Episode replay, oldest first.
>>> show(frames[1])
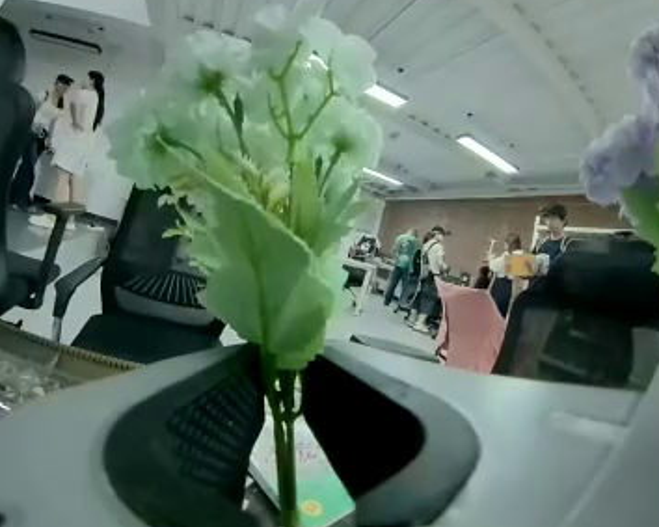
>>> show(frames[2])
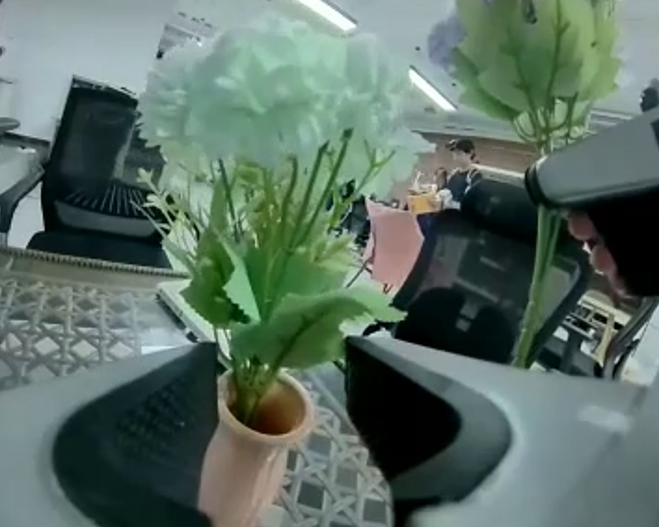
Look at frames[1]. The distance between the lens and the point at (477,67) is 2.2 meters.
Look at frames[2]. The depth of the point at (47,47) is 1.6 meters.
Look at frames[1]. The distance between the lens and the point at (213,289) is 0.1 meters.
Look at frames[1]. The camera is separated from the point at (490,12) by 1.4 meters.
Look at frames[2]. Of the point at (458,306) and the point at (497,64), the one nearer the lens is the point at (497,64).
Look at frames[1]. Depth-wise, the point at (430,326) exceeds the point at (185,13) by 1.8 meters.
